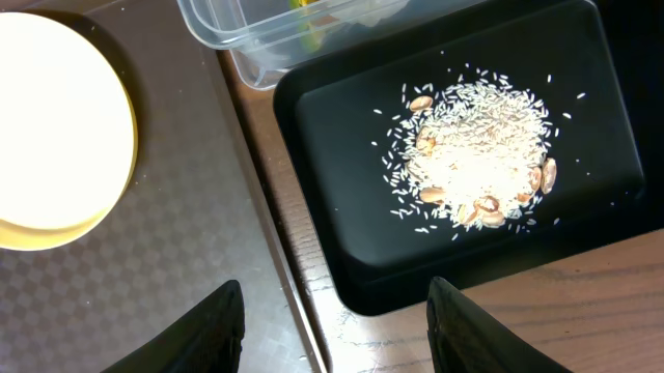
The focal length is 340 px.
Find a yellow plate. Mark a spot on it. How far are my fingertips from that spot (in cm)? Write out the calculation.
Where the fingertips would meet: pixel (328, 308), depth ≈ 9.5 cm
Yellow plate: pixel (67, 119), depth ≈ 27.8 cm
Forward = object depth − fingertip depth = 27.8 − 9.5 = 18.3 cm
Right of the fingertips ≈ -21.8 cm
Down from the fingertips ≈ -9.0 cm
Straight-line distance = √(forward² + right² + down²) = √(18.3² + (-21.8)² + (-9.0)²) = 29.9 cm
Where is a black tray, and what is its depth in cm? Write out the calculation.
Location: (524, 39)
Edges: (426, 23), (511, 273)
Apparent span = √((511 − 426)² + (273 − 23)²) = 264 px
True span ≈ 19.7 cm
Depth = focal length × true span ÷ apparent span = 340 × 19.7 ÷ 264 = 25.4 cm
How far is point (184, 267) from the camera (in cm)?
28.8
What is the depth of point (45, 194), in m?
0.285
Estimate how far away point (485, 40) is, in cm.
26.3
